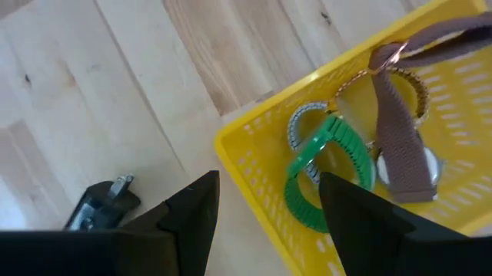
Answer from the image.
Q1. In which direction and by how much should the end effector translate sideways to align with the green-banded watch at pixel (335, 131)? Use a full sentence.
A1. The side offset from the fingertips to the green-banded watch at pixel (335, 131) works out to 3.5 cm right.

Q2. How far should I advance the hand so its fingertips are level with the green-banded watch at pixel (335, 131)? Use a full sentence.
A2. Looking down the gripper's axis, the fingertips are behind the green-banded watch at pixel (335, 131) by 2.5 cm.

